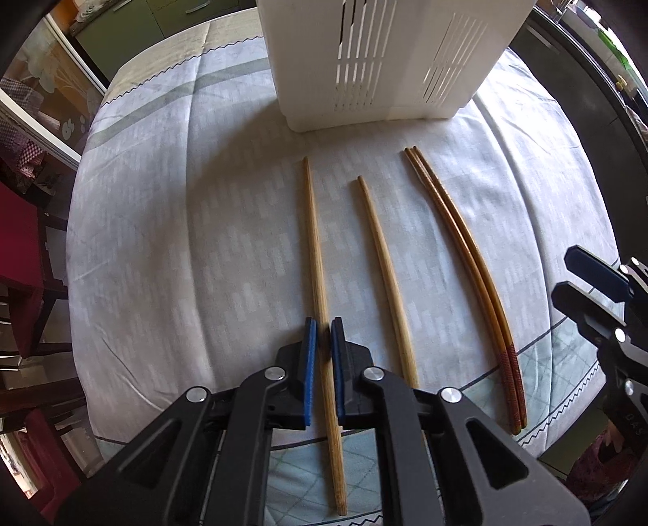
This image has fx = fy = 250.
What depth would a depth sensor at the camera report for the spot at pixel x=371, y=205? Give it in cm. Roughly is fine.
About 14cm.

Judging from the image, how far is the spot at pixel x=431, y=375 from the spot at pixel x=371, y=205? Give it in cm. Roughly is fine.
About 11cm.

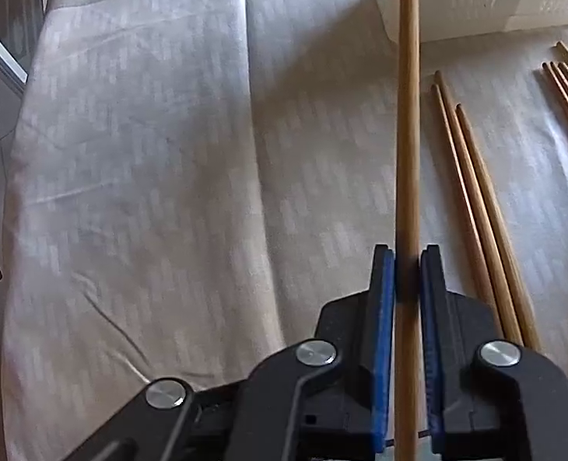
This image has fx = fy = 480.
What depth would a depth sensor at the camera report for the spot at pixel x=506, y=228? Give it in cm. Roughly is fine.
About 20cm.

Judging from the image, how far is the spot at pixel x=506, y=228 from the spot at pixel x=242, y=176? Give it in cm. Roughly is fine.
About 12cm.

